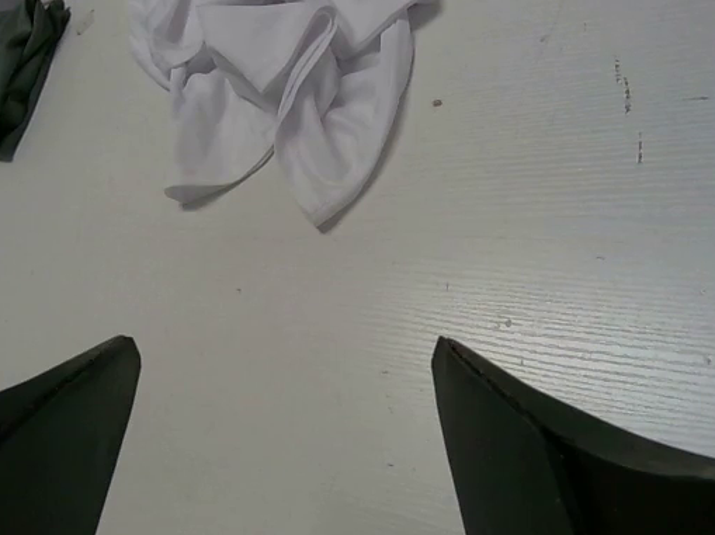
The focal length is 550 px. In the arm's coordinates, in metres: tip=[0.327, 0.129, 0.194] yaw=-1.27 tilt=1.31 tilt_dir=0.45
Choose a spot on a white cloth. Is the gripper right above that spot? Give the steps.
White cloth: at (277, 45)
Spot straight below the gripper: (461, 430)
Offset right in the image ~ -0.084 m
Offset up in the image ~ 0.258 m
Image right, in the arm's axes = (cos(yaw), sin(yaw)) = (cos(-1.27), sin(-1.27)) = (0.296, -0.955)
Image up, in the arm's axes = (-sin(yaw), cos(yaw)) = (0.955, 0.296)
Move = offset right * image right + offset up * image up = -0.084 * (0.296, -0.955) + 0.258 * (0.955, 0.296) = (0.222, 0.157) m
New position = tip + move = (0.327, 0.129) + (0.222, 0.157) = (0.549, 0.286) m
Length of the move = sqrt(0.222**2 + 0.157**2) = 0.272 m
Lined up (within 0.02 m)? 0.272 >= 0.02, so no
